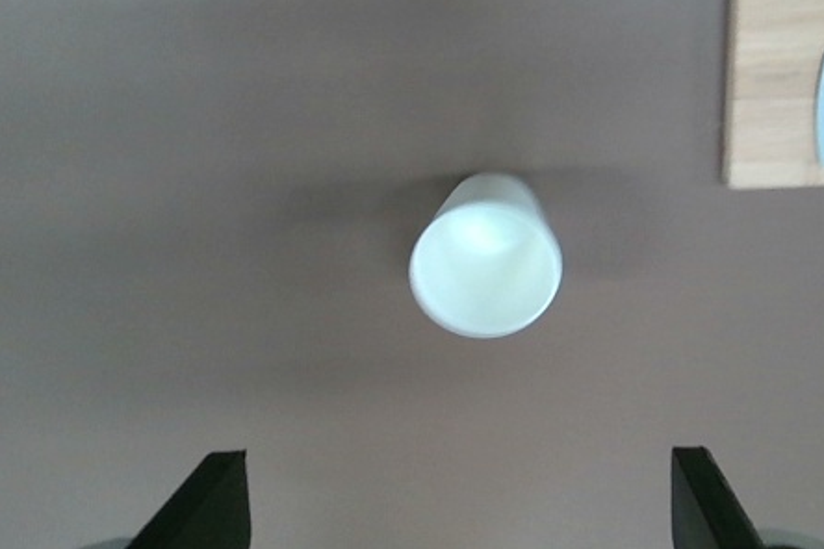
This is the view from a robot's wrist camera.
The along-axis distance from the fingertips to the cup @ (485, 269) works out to 23.0 centimetres.
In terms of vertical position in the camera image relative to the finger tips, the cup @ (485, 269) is further up.
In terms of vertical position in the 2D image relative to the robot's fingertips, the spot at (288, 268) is further up.
